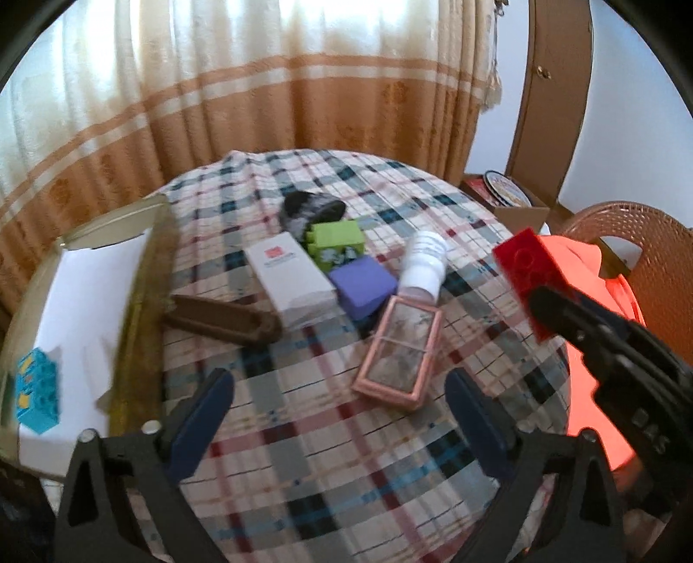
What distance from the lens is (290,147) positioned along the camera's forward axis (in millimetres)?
524

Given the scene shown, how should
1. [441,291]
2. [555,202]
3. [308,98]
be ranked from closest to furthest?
[441,291] → [308,98] → [555,202]

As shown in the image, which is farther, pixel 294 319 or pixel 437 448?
pixel 294 319

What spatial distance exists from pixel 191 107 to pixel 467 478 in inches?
27.00

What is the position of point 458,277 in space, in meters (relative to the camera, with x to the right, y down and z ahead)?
(0.101, -0.016, 0.207)

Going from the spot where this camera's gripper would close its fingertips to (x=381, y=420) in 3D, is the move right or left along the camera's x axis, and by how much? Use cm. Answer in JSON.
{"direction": "right", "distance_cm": 2.5}

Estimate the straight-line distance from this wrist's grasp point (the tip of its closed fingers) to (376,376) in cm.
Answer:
2.7

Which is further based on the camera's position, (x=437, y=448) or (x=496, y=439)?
(x=437, y=448)

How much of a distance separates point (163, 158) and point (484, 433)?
69.2 cm

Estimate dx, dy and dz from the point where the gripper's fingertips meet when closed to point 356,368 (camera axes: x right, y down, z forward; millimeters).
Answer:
(11, 11, 34)

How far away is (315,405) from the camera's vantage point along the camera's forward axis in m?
0.148

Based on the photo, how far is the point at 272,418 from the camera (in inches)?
5.60

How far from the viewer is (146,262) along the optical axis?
0.165m

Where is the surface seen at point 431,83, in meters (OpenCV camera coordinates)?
(0.248, -0.570, 0.507)

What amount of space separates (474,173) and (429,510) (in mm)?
1174

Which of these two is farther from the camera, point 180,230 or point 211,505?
point 180,230

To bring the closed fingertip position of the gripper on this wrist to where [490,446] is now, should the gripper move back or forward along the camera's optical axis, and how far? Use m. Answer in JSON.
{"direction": "back", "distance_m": 0.066}

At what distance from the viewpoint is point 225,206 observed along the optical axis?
0.970 ft

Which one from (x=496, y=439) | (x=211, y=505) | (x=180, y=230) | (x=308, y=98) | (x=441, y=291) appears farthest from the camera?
(x=308, y=98)

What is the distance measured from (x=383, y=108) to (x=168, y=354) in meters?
0.780

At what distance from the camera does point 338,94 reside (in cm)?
53.3

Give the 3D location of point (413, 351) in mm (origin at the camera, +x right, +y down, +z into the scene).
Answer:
(45, 33, 152)

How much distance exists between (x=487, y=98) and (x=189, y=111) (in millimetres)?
1017

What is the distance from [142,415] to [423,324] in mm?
185

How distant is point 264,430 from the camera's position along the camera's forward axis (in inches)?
5.39

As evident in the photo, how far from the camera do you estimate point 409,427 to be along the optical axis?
5.37 inches

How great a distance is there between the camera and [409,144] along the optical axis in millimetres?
682
